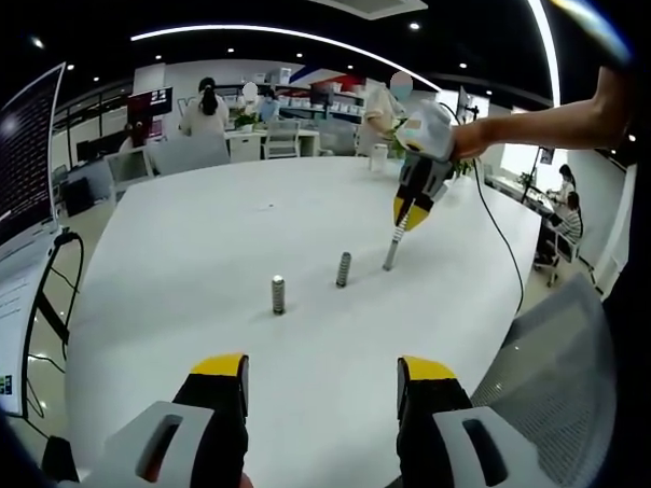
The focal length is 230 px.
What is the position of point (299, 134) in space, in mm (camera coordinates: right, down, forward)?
(-376, -1561, 2957)

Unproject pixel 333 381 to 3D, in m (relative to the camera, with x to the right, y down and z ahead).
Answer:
(0.008, 0.149, 0.214)

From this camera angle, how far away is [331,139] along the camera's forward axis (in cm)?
253.0

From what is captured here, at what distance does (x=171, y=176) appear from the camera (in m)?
0.844

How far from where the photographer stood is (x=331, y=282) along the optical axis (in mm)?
355

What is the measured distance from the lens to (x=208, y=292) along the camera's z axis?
1.002ft

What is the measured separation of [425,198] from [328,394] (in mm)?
298

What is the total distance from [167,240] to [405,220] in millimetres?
476

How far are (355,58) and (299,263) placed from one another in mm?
6386

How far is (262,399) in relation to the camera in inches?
7.35

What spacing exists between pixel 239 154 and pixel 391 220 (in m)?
2.656

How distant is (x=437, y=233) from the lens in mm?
560

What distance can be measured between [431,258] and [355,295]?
0.220m

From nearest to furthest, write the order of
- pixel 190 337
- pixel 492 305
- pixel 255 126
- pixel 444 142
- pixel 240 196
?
pixel 190 337, pixel 444 142, pixel 492 305, pixel 240 196, pixel 255 126

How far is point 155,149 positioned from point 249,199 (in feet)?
2.656

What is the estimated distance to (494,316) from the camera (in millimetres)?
308

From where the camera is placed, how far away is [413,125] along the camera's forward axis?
0.874 feet

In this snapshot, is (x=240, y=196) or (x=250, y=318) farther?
(x=240, y=196)

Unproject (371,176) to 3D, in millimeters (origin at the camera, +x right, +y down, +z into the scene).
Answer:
(211, -316, 1012)

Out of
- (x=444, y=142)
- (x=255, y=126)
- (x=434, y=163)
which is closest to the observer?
(x=444, y=142)

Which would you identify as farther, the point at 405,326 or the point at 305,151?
the point at 305,151

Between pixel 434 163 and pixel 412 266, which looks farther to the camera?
pixel 412 266

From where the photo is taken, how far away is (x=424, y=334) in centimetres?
27.7
